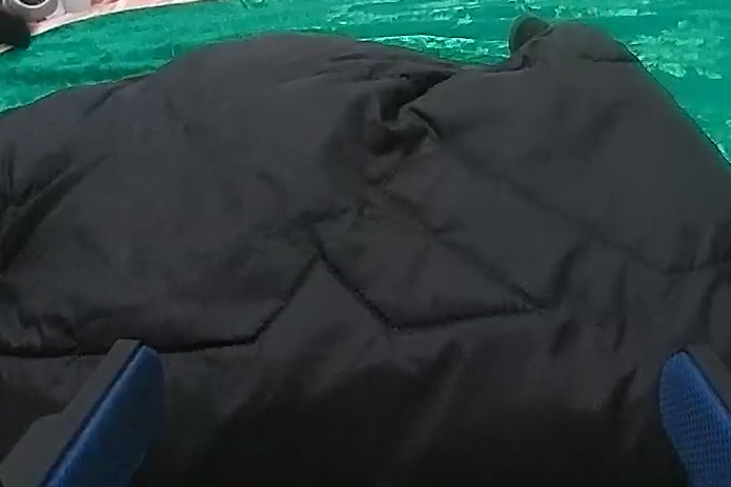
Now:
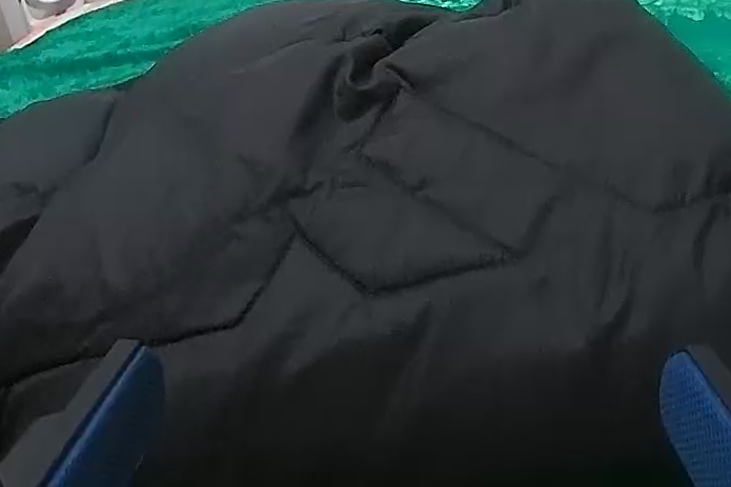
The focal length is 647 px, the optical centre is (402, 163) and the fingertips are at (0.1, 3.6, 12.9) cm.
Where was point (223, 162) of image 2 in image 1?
[243, 180]
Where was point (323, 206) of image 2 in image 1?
[347, 236]
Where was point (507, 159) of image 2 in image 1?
[529, 211]
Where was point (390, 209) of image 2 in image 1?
[415, 247]
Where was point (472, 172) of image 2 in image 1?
[495, 220]
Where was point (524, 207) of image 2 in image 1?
[545, 259]
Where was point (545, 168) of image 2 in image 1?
[564, 223]
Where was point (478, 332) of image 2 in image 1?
[500, 374]
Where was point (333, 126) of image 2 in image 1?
[360, 160]
